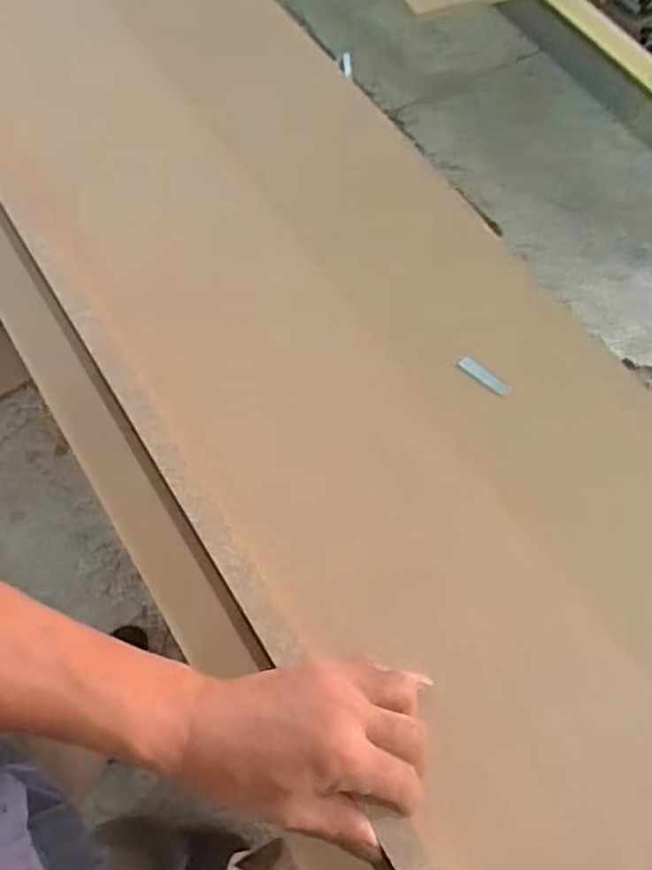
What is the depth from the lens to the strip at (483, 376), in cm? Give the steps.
Opposite edges: (459, 359), (507, 394)
True span across the view ~ 5.0 cm
Apparent span = sqrt((507 - 459)**2 + (394 - 359)**2) = 59 px
Focal length ~ 660 px
Distance = focal length * true span / apparent span = 660 * 5.0 / 59 = 55.9 cm
